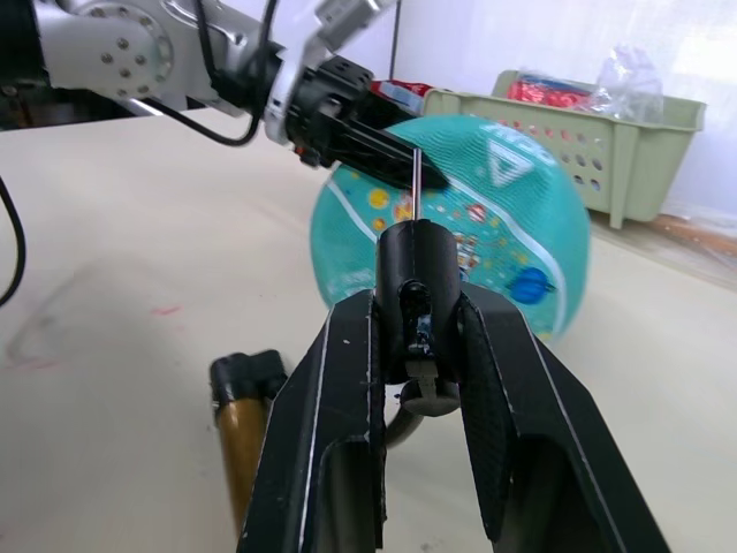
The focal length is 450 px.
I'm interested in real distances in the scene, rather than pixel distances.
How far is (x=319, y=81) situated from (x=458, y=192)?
4.13 inches

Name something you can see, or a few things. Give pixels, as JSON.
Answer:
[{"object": "upright needle", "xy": [415, 186]}]

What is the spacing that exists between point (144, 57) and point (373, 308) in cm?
25.5

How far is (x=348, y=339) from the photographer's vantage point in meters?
0.075

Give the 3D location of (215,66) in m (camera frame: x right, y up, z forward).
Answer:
(-0.094, 0.126, 0.272)

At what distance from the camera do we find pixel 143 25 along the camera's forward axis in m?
0.253

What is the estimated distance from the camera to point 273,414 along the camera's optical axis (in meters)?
0.065

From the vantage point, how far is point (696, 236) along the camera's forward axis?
48.6 centimetres

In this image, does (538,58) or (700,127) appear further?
(538,58)

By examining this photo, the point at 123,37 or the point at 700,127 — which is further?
the point at 700,127

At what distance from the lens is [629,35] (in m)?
0.685

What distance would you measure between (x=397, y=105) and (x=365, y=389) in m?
0.269

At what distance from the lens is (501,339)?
72 mm

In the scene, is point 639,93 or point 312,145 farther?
point 639,93

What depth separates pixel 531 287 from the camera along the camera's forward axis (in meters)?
0.231

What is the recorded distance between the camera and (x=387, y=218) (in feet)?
0.873

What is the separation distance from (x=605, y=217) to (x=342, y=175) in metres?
0.387

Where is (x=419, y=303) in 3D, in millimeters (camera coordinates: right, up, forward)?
(9, -6, 85)
